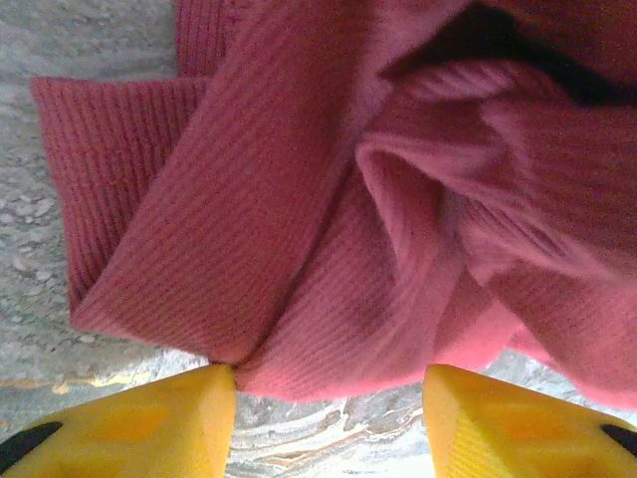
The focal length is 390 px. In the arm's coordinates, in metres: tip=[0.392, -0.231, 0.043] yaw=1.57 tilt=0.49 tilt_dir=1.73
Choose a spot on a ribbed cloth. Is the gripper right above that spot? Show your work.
Ribbed cloth: at (321, 226)
Where the gripper would land: (324, 381)
Error right in the picture ≈ 0.003 m
Error up in the picture ≈ 0.037 m
Picture right, in the arm's axes = (cos(yaw), sin(yaw)) = (cos(1.57), sin(1.57)) = (0.001, 1.000)
Picture up, in the arm's axes = (-sin(yaw), cos(yaw)) = (-1.000, 0.001)
Move = error right × picture right + error up × picture up = 0.003 × (0.001, 1.000) + 0.037 × (-1.000, 0.001) = (-0.037, 0.003) m
Goal = tip + move = (0.392, -0.231) + (-0.037, 0.003) = (0.355, -0.228) m
Distance to move = √((-0.037)² + 0.003²) = 0.037 m
Lined up (within 0.02 m)? 0.037 ≥ 0.02, so no
